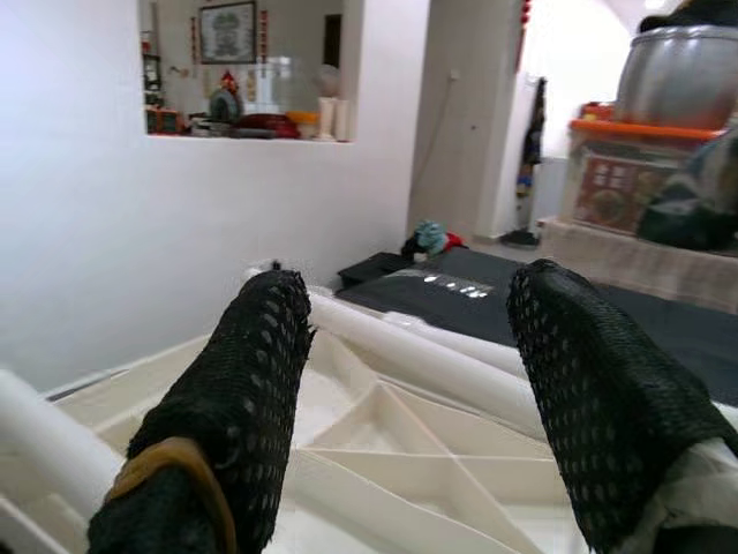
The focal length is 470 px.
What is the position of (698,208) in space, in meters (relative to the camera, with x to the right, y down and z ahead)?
(0.682, -0.133, 0.964)

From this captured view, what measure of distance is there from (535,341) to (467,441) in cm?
26.3

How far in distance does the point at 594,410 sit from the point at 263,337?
5.0cm

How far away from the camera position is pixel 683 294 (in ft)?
3.177

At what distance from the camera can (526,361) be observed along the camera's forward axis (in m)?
0.092

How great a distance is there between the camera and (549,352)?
0.263 ft

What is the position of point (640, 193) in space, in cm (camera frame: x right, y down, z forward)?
(59.1, -17.3, 101.4)

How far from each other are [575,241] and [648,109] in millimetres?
322

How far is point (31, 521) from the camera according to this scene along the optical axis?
0.766 feet

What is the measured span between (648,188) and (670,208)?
0.199 ft

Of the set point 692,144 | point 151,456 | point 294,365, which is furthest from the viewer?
point 692,144

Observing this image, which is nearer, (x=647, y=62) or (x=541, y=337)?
(x=541, y=337)

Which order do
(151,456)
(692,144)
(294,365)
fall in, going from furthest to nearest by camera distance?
1. (692,144)
2. (294,365)
3. (151,456)

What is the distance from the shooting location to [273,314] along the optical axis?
81mm

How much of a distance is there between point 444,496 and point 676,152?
99.6 cm

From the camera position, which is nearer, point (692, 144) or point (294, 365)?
point (294, 365)

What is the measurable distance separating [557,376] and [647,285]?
108.9 centimetres

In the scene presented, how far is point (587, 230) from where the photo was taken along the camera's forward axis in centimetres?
107.4

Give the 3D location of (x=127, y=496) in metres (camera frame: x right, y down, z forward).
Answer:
(-0.030, 0.028, 0.059)

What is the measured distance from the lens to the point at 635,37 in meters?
1.051

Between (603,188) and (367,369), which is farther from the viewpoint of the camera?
(603,188)

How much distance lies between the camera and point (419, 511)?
0.806 ft

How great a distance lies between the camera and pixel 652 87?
3.318 feet
